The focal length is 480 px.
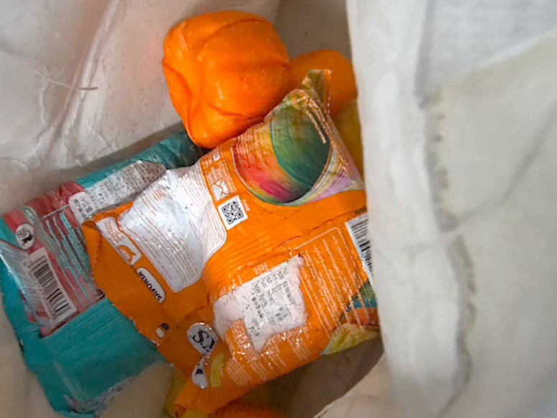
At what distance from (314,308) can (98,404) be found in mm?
132

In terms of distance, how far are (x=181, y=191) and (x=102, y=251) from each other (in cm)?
5.1

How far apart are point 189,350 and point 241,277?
0.193 ft

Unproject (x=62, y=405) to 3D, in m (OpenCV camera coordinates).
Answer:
(-0.114, 0.097, 0.238)

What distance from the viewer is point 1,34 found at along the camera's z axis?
196 millimetres

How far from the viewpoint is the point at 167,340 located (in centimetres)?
25.6

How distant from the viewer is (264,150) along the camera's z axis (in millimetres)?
236

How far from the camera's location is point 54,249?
236mm

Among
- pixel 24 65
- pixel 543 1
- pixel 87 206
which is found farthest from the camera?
pixel 87 206

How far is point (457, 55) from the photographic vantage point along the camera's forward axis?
0.069m

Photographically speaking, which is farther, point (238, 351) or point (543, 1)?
point (238, 351)

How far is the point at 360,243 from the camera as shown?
0.223 meters

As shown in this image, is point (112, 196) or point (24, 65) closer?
point (24, 65)

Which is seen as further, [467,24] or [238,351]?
[238,351]

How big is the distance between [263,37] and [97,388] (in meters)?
0.190

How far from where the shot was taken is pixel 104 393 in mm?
247

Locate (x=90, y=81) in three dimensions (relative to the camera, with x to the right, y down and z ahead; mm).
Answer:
(-93, -57, 241)

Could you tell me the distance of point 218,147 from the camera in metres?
0.252

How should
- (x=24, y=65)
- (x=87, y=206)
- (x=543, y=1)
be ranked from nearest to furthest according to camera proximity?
(x=543, y=1)
(x=24, y=65)
(x=87, y=206)

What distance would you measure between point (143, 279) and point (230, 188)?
6.7cm

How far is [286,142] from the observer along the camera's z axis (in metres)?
0.235

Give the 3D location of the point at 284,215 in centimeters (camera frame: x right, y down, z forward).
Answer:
(0.2, 0.4, 22.6)
